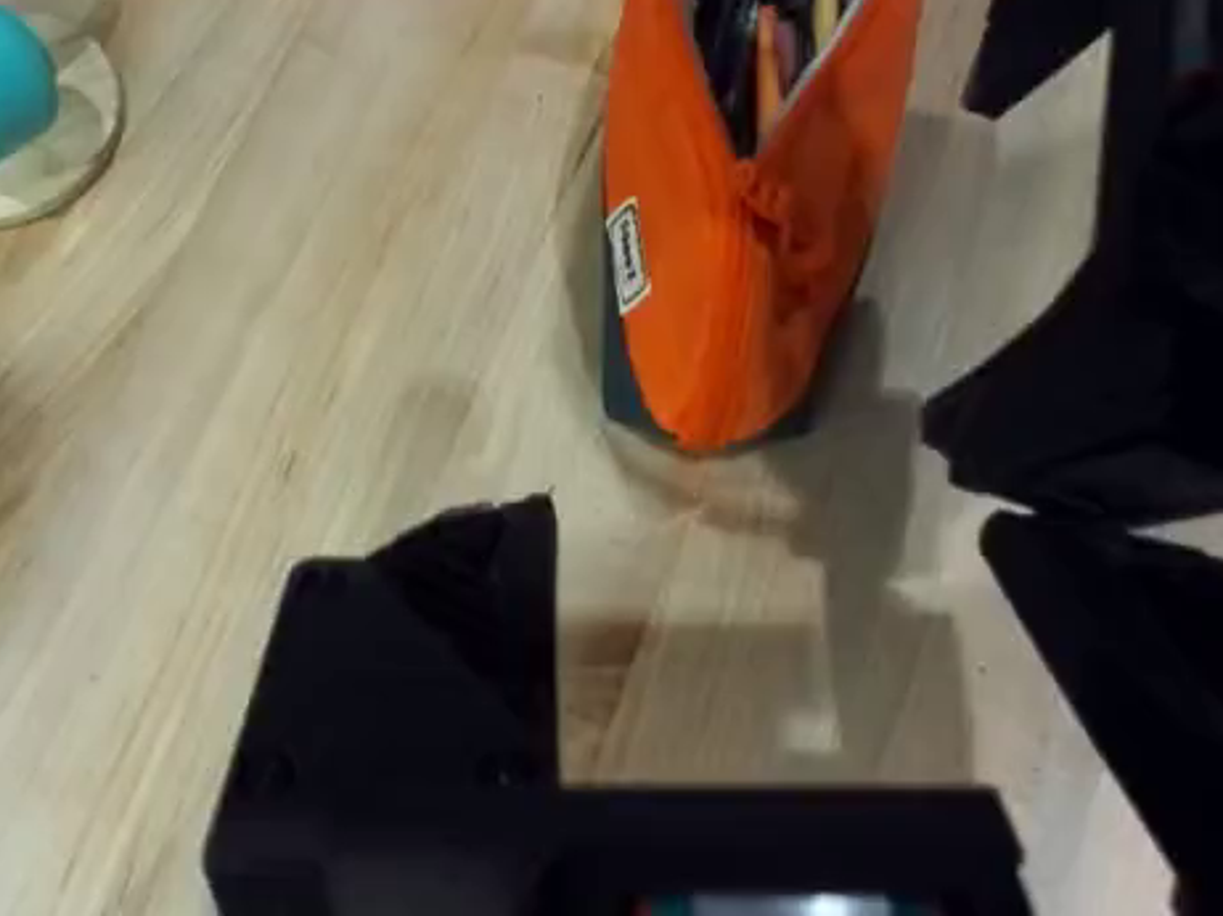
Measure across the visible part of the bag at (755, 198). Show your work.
True span ~ 9.5 cm
Opposite edges: (605, 175), (874, 217)
Span in pixels = sqrt((874 - 605)**2 + (217 - 175)**2) = 272 px
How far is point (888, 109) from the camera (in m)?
0.32
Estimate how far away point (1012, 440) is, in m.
0.19
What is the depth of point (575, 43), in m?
0.41
